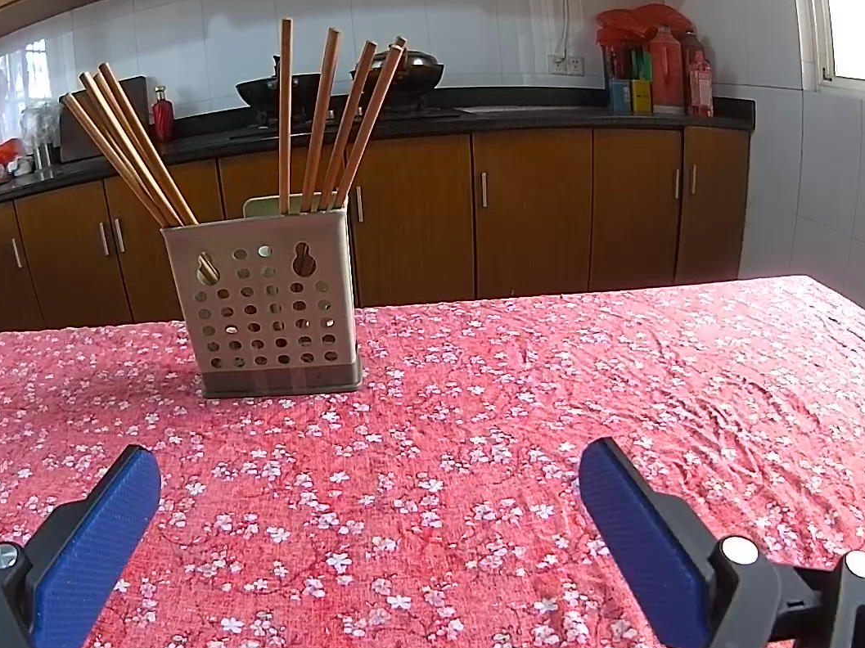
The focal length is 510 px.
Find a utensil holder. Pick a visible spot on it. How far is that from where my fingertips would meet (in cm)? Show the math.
Where the fingertips would meet: pixel (374, 441), depth ~ 12.9 cm
Utensil holder: pixel (269, 326), depth ~ 36.7 cm
Ahead = object depth - fingertip depth = 36.7 - 12.9 = 23.8 cm
Right of the fingertips ~ -7.5 cm
Down from the fingertips ~ -1.9 cm
Total distance = sqrt(ahead**2 + right**2 + down**2) = sqrt(23.8**2 + (-7.5)**2 + (-1.9)**2) = 25.0 cm
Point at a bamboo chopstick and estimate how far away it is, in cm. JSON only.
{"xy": [328, 182], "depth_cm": 32.1}
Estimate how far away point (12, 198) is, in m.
1.36
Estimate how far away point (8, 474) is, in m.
0.29
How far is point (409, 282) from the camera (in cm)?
158.7
